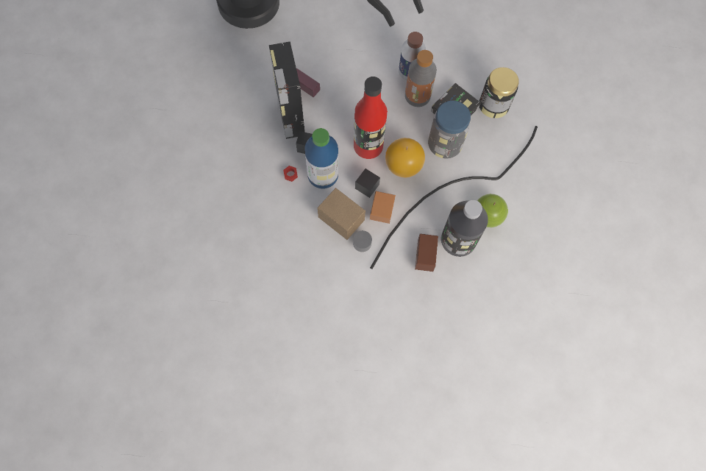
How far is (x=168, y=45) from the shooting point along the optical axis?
1.510m

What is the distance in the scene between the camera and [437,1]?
1.558 meters

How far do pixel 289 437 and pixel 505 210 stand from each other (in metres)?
0.571

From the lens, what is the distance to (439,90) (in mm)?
1483

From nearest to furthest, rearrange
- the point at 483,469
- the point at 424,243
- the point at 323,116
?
the point at 483,469 → the point at 424,243 → the point at 323,116

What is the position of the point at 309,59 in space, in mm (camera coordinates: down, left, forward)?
(-370, 91, 1503)

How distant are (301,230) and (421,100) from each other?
36.2 cm

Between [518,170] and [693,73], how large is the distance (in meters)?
0.448

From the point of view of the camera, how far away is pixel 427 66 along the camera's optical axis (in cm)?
135.2

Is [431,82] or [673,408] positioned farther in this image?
[431,82]

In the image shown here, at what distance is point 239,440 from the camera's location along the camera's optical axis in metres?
1.242

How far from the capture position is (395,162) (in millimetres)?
1360

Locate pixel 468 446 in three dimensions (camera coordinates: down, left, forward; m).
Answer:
(0.368, -0.202, 1.244)

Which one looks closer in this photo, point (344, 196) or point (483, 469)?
point (483, 469)

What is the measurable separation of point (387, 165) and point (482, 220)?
9.41 inches

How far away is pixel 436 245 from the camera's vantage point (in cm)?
132.9

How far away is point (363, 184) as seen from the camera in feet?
4.497
